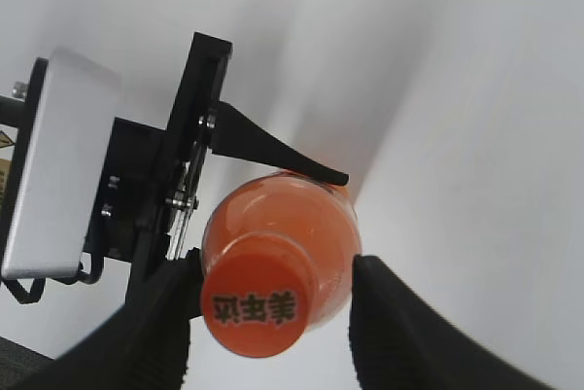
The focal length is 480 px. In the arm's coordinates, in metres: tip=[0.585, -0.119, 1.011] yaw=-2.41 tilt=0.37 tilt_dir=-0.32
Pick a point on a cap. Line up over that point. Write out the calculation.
Cap: at (255, 305)
Going straight down, the gripper lands at: (271, 292)
Gap right in the picture ≈ -0.005 m
Gap up in the picture ≈ -0.004 m
Picture right, in the arm's axes = (cos(yaw), sin(yaw)) = (cos(-2.41), sin(-2.41)) = (-0.744, -0.668)
Picture up, in the arm's axes = (-sin(yaw), cos(yaw)) = (0.668, -0.744)
Move = gap right × picture right + gap up × picture up = -0.005 × (-0.744, -0.668) + (-0.004) × (0.668, -0.744) = (0.001, 0.006) m
Target = tip + move = (0.585, -0.119) + (0.001, 0.006) = (0.586, -0.113) m
Length of the move = √(0.001² + 0.006²) = 0.006 m
Lined up to begin with (within 0.02 m)? 0.006 < 0.02, so yes
